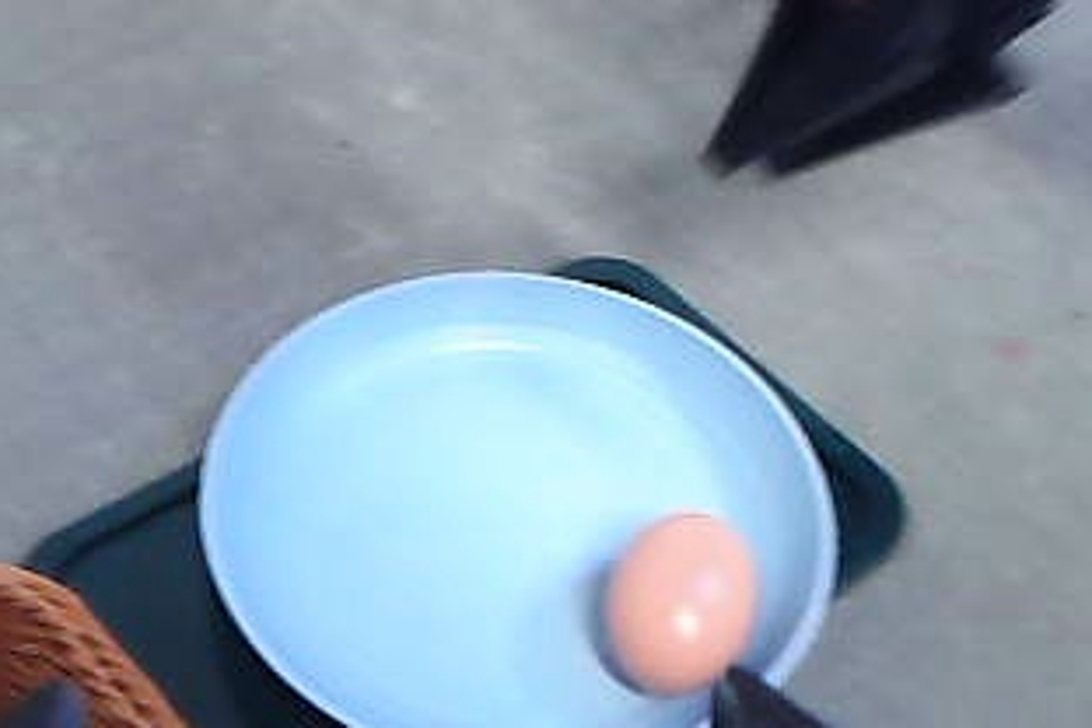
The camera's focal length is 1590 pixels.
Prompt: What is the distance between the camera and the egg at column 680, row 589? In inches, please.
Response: about 19.3 inches

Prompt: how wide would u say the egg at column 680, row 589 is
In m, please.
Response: about 0.045 metres

